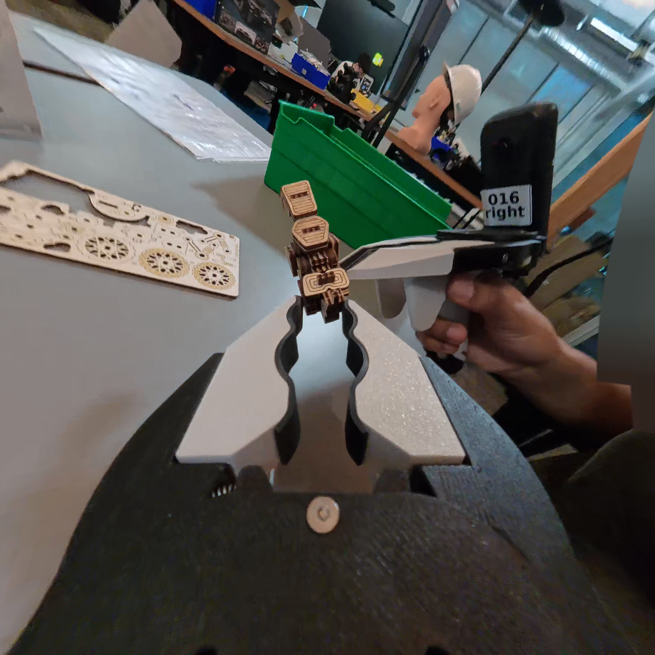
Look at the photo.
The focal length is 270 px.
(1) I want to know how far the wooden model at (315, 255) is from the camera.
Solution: About 14.5 cm.
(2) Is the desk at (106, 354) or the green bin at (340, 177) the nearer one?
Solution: The closer one is the desk.
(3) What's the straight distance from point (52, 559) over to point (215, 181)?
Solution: approx 36.5 cm
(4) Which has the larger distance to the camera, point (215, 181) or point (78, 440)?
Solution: Looks like point (215, 181).
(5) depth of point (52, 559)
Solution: The depth is 10.0 cm.
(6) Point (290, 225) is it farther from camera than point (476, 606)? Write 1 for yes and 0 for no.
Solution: 1
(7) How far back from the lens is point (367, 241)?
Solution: About 40.3 cm from the camera.
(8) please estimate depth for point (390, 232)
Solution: Roughly 38.2 cm from the viewpoint.
